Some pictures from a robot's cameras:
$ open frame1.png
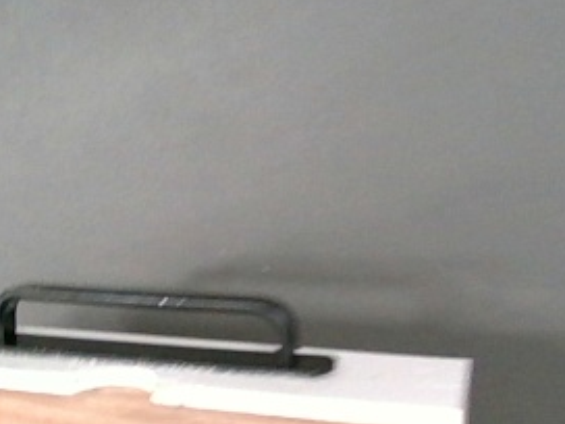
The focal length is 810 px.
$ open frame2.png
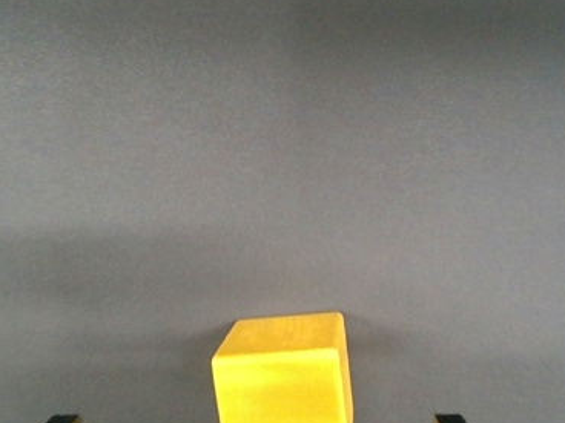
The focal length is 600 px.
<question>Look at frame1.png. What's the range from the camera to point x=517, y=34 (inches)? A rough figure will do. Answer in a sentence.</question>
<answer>It's about 18 inches away.</answer>
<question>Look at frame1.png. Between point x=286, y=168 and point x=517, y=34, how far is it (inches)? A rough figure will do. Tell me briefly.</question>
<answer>Looks like 6 inches.</answer>
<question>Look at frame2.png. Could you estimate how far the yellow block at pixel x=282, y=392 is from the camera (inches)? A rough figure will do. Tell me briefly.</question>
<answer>Roughly 9 inches from the viewpoint.</answer>
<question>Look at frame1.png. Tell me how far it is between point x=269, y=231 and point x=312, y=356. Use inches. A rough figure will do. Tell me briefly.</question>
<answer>Approximately 6 inches.</answer>
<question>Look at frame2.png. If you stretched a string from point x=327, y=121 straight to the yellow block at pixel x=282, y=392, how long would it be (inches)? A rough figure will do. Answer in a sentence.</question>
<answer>My estimate is 5 inches.</answer>
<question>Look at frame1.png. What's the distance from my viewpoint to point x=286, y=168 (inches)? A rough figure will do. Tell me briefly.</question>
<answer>Close to 20 inches.</answer>
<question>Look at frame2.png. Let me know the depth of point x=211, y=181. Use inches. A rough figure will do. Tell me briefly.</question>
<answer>Estimated at 10 inches.</answer>
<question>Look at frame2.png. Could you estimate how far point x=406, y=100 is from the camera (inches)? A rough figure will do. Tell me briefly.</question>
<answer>About 10 inches.</answer>
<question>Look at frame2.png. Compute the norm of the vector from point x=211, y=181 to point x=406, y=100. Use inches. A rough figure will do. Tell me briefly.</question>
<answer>Best guess: 4 inches.</answer>
